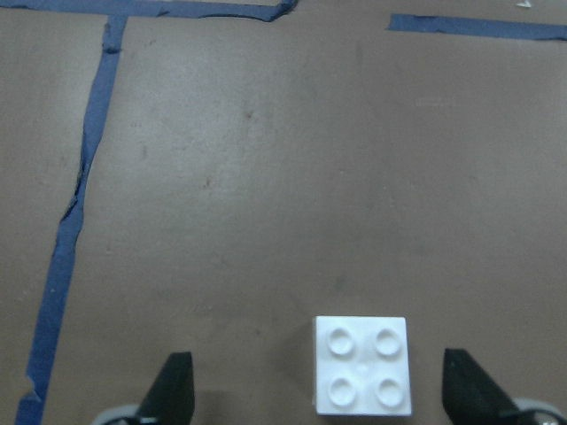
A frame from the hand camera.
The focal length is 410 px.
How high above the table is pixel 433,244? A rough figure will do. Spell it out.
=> Zero millimetres.
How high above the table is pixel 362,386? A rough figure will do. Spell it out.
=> Twenty millimetres.
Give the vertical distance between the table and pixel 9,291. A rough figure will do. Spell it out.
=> Zero millimetres.
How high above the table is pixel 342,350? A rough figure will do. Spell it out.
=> Twenty-two millimetres.
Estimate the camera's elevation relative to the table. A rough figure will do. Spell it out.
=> One hundred seventy millimetres.
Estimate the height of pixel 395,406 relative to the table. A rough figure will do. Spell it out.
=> Twenty millimetres.
